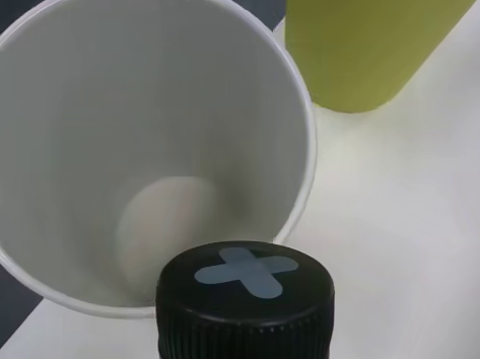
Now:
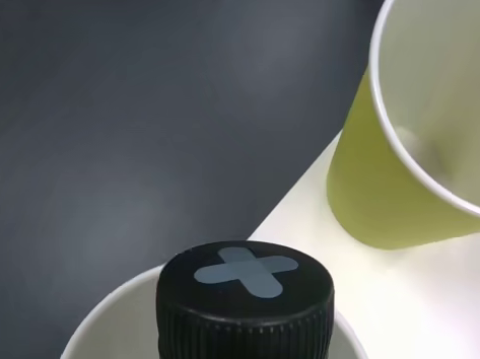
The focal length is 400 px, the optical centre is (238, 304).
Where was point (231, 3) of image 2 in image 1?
out of view
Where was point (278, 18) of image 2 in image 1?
out of view
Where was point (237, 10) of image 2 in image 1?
out of view
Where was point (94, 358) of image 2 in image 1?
[16, 107]
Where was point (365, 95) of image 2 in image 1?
out of view
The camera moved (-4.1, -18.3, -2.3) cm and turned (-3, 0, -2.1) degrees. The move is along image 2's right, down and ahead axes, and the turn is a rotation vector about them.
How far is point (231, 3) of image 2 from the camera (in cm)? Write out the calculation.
In image 1: out of view, so can't triangulate
Estimated depth ≈ 103.9 cm
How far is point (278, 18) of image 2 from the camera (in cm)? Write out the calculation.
In image 1: out of view, so can't triangulate
Estimated depth ≈ 101.4 cm
